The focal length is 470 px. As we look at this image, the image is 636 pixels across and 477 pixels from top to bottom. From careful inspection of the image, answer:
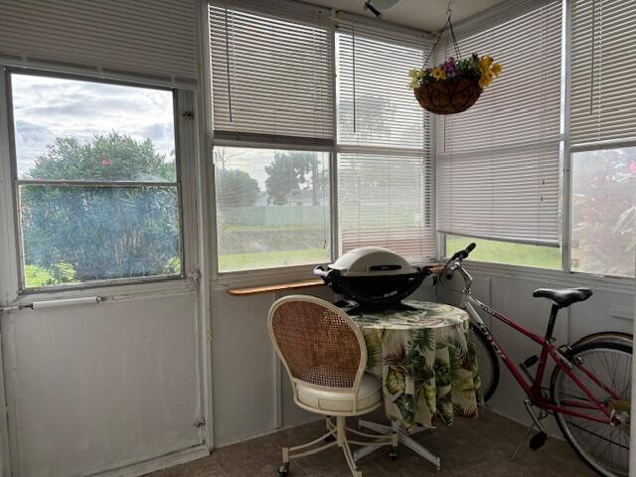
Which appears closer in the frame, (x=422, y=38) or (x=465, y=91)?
(x=465, y=91)

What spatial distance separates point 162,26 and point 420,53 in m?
1.95

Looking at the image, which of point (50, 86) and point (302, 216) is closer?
point (50, 86)

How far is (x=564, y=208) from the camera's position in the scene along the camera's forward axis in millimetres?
2773

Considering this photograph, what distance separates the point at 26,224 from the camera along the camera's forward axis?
7.55ft

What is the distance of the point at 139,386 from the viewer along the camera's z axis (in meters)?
2.60

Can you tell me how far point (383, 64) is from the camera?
3.39 metres

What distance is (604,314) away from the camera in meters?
2.58

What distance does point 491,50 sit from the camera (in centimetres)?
319

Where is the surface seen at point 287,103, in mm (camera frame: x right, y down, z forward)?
(-194, -860, 3000)

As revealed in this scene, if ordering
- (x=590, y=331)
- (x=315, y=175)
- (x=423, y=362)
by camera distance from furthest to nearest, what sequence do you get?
(x=315, y=175) → (x=590, y=331) → (x=423, y=362)

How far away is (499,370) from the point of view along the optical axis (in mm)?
3160

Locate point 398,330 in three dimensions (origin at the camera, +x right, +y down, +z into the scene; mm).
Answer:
(391, 444, 2268)

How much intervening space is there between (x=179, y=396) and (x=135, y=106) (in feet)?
5.41

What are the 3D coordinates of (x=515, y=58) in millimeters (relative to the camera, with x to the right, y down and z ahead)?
(1275, -1166, 3037)

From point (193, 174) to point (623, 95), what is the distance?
7.78 ft

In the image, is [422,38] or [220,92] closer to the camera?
[220,92]

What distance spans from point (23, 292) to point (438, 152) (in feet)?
9.44

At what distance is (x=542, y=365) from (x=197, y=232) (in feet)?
6.97

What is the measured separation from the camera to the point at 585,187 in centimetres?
268

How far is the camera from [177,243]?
8.85 feet

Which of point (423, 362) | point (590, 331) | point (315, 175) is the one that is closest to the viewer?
point (423, 362)

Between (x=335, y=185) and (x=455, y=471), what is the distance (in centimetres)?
186
